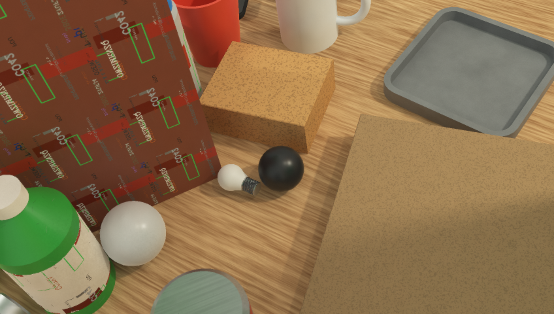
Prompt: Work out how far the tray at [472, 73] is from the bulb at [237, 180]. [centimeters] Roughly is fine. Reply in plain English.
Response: Going straight from the tray at [472, 73] to the bulb at [237, 180] covers 27cm.

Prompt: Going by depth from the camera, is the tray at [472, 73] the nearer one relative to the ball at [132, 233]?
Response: no

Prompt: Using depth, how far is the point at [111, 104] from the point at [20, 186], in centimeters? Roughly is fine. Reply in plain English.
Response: The 3D distance between the point at [111, 104] and the point at [20, 186] comes to 9cm.

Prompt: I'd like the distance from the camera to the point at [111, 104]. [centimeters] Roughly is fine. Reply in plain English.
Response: The image puts the point at [111, 104] at a depth of 50cm.

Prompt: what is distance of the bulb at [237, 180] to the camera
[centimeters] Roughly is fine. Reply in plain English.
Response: By my estimate, the bulb at [237, 180] is 59cm from the camera.

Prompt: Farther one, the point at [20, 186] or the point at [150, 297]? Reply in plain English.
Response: Of the point at [20, 186] and the point at [150, 297], the more remote from the camera is the point at [150, 297].

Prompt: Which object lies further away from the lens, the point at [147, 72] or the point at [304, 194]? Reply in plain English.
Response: Of the point at [147, 72] and the point at [304, 194], the one sitting further away is the point at [304, 194].

